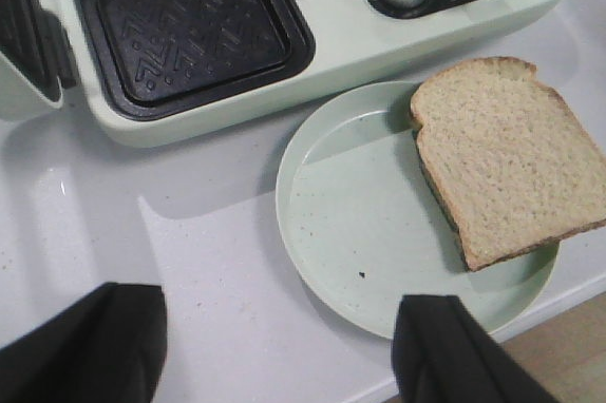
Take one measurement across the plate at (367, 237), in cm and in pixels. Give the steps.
Real span ≈ 18.4 cm
Edge pixels: (306, 120), (491, 332)
Span in pixels = √((491 − 306)² + (332 − 120)²) = 281 px
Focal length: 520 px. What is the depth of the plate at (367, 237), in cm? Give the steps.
Depth = focal length × real span ÷ span in pixels = 520 × 18.4 ÷ 281 = 34.0 cm
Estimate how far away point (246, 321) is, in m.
0.331
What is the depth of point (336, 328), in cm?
33.1
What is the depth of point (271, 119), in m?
0.390
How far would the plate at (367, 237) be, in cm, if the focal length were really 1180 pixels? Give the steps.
Depth = focal length × real span ÷ span in pixels = 1180 × 18.4 ÷ 281 = 77.3 cm
